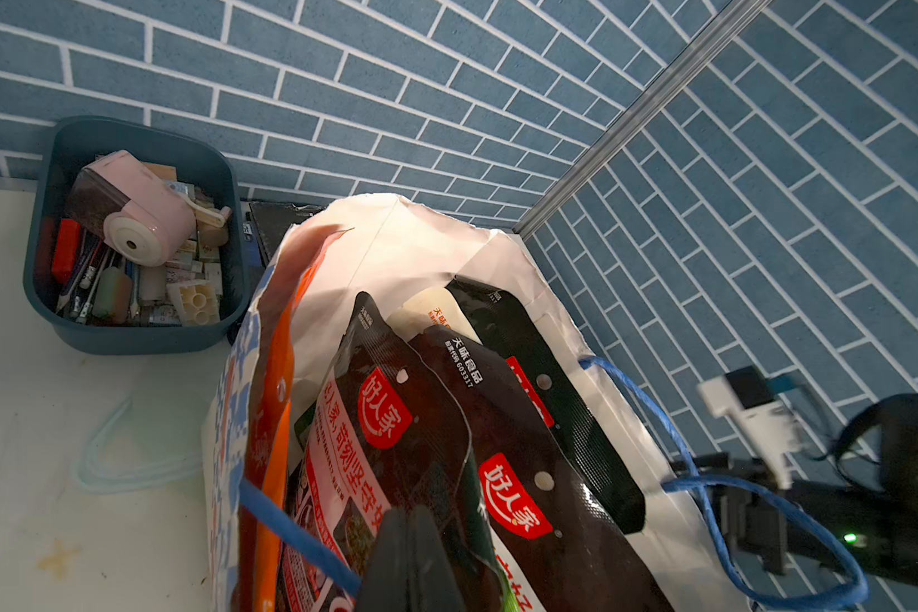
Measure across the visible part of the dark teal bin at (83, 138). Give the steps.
Actual size ≈ 23.8 cm
Edges: (126, 354), (163, 130)
Size in pixels = sqrt((163 - 126)^2 + (354 - 130)^2) = 227 px
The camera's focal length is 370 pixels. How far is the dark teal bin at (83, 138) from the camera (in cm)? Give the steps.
Distance = focal length * actual size / size in pixels = 370 * 23.8 / 227 = 38.8 cm
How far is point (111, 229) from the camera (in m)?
0.336
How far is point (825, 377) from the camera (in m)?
0.549
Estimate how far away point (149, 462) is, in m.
0.321
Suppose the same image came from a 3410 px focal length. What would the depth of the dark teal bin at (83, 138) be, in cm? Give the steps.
Distance = focal length * actual size / size in pixels = 3410 * 23.8 / 227 = 357.5 cm
